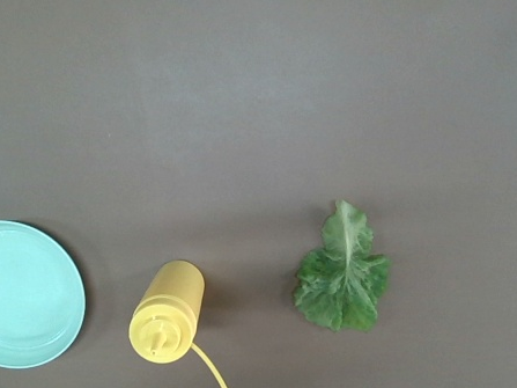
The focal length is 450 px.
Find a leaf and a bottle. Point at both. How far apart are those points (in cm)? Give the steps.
Leaf: at (342, 280), depth ~ 56.5 cm
Bottle: at (162, 328), depth ~ 41.6 cm
Difference in the image plane ~ 20.5 cm
Depth difference = 56.5 - 41.6 = 14.9 cm
Total distance = sqrt(difference in the image plane**2 + depth difference**2) = sqrt(20.5**2 + 14.9**2) = 25.3 cm
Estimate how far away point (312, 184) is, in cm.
55.6
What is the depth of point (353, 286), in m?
0.567
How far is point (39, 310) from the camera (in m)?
0.591
